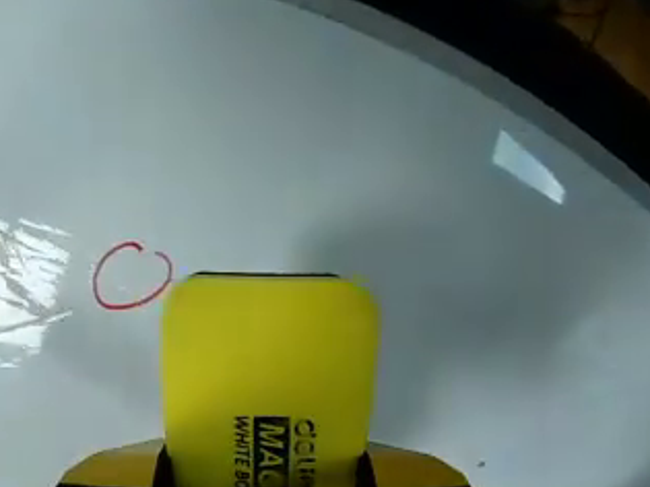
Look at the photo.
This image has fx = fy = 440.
Depth check: is the spot at pixel (417, 473) in front of the spot at pixel (417, 186) from the camera's point of view?
[A] No [B] Yes
=> B
Please tell me the depth of the spot at pixel (419, 401) as seen from the camera.
[A] 200 millimetres [B] 309 millimetres
=> A
Estimate how far from the lens the spot at pixel (161, 228) is.
[A] 644 millimetres [B] 90 millimetres [C] 174 millimetres [D] 335 millimetres
=> C
Please estimate how far the spot at pixel (419, 401) lies from the spot at pixel (98, 27).
[A] 236 millimetres [B] 351 millimetres
=> A
The spot at pixel (448, 83) — depth?
[A] 199 millimetres [B] 363 millimetres
=> A
Need depth of the spot at pixel (244, 7) from the camera.
[A] 179 millimetres [B] 38 millimetres [C] 390 millimetres [D] 82 millimetres
=> A
